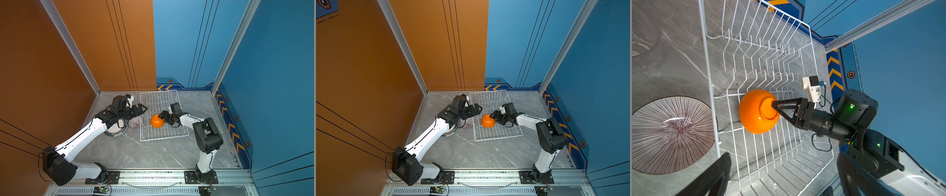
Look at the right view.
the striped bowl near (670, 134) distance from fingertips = 255mm.
